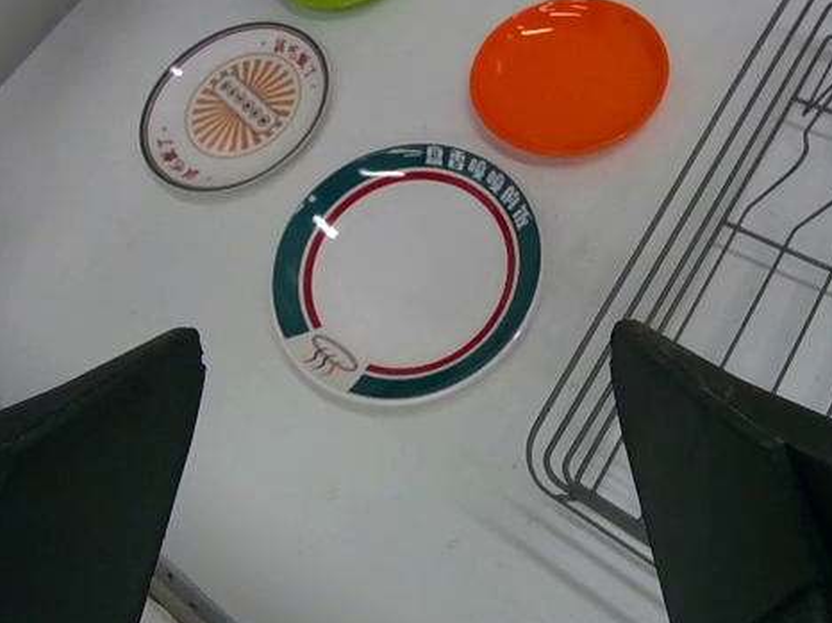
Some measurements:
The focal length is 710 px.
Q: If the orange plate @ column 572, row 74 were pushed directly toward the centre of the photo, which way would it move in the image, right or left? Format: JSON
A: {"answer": "left"}
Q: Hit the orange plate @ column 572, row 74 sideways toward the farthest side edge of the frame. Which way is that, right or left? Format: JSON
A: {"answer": "left"}
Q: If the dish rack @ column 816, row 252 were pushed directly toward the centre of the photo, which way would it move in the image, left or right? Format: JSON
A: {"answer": "left"}
